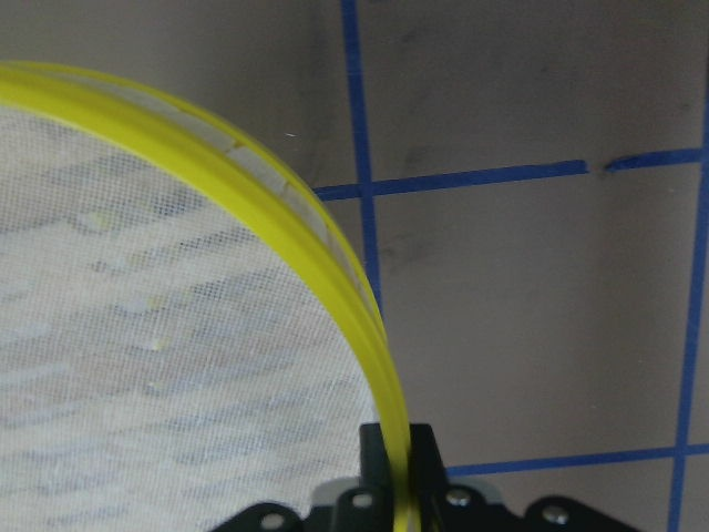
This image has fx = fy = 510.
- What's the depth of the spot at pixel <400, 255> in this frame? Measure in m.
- 0.370 m
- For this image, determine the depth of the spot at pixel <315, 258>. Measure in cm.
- 11.2 cm
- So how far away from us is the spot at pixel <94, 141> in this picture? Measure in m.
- 0.128 m
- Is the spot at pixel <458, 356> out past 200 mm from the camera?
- Yes
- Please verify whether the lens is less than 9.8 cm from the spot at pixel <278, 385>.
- No
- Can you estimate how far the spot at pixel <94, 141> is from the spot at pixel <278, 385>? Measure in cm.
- 8.5 cm
